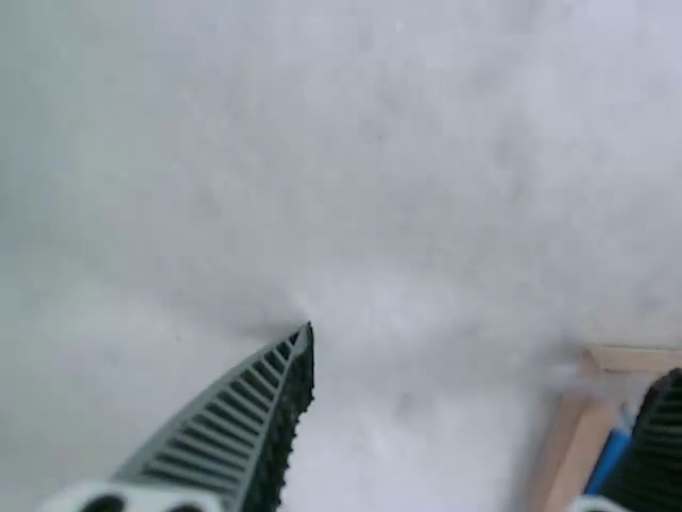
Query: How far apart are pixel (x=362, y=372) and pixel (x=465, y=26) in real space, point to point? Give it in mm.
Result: 86 millimeters.
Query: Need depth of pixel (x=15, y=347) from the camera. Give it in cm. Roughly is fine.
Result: 12 centimeters.
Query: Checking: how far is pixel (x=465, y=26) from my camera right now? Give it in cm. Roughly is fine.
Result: 9 centimeters.
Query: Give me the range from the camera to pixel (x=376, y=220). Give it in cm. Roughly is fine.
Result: 11 centimeters.
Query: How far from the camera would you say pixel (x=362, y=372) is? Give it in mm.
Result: 129 millimeters.
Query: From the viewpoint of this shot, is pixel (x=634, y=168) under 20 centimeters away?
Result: Yes.
